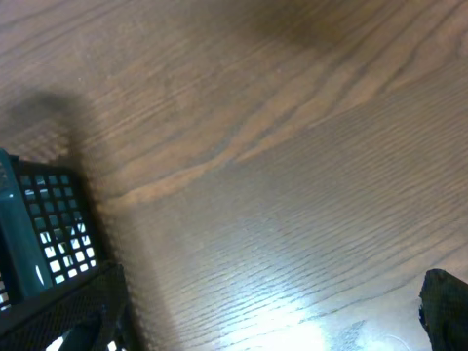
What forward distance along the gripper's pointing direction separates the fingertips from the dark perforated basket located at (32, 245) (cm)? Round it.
12 centimeters
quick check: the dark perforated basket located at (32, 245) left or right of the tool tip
Left
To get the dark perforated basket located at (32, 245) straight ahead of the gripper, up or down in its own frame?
Down
